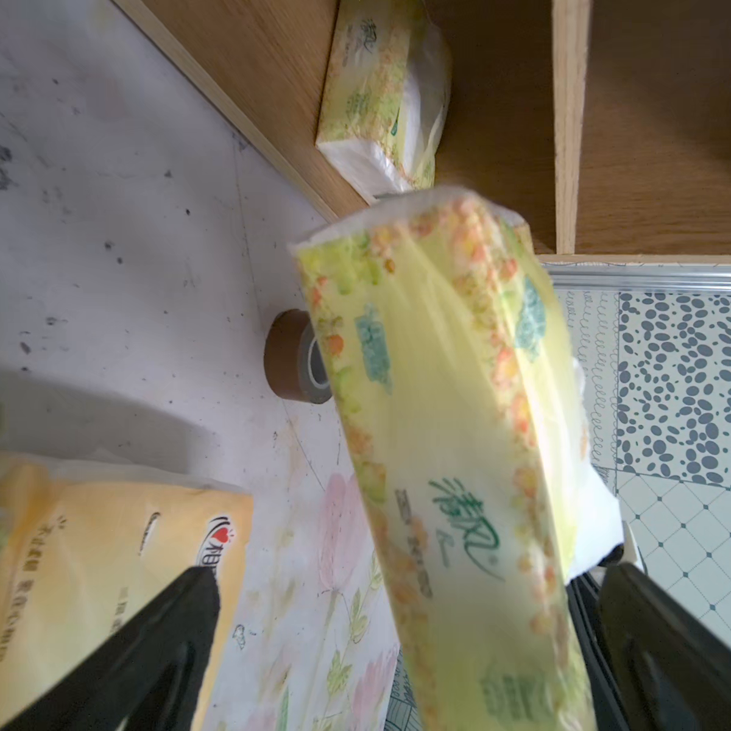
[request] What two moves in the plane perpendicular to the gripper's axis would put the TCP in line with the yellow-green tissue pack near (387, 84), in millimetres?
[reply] Shift 13 millimetres left and 112 millimetres up.
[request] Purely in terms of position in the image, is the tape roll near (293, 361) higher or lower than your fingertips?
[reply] The tape roll near (293, 361) is higher in the image.
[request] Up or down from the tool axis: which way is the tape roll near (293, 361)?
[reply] Go down.
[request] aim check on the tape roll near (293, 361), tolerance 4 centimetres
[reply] No
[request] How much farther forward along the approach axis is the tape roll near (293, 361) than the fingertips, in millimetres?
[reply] Looks like 157 millimetres.
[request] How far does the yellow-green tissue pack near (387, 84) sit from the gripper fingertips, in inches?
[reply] I'd put it at 9.5 inches.
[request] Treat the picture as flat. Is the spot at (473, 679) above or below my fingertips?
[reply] The spot at (473, 679) appears below the fingertips in the picture.
